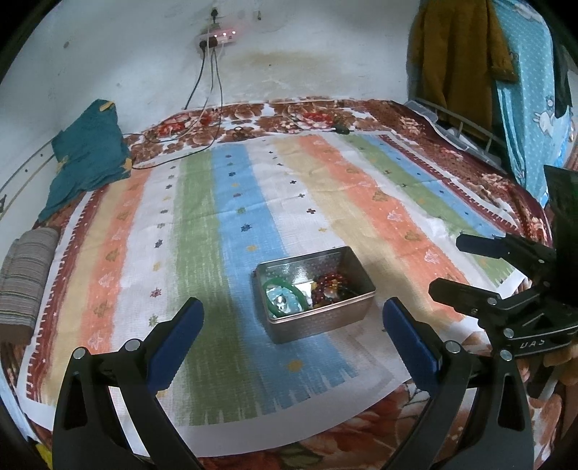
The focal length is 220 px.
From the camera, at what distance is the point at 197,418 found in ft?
0.590

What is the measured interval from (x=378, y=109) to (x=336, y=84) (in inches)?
10.46

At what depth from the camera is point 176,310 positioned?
0.296 m

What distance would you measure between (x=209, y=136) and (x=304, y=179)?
1.657ft

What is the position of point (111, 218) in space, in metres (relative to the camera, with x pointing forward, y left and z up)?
(0.452, 0.490, 0.055)

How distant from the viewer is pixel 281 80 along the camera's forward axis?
2.958 feet

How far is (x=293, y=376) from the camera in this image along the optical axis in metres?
0.226

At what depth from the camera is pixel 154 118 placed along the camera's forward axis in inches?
32.13

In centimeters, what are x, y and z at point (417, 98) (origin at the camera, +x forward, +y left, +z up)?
(104.4, -79.4, 89.1)

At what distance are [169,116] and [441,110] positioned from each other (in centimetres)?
147.8

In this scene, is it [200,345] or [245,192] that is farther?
[245,192]

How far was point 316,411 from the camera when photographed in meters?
0.179

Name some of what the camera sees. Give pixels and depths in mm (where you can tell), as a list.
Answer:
- green bangle (269, 289)
- teal garment (87, 156)
- striped roll (25, 275)
- striped cloth (224, 224): 450 mm
- open metal tin (318, 322): 262 mm

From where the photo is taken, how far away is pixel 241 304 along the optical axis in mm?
318

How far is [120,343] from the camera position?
0.238 m

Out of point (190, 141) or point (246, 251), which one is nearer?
point (246, 251)

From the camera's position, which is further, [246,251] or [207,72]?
[207,72]

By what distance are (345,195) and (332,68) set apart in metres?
0.886
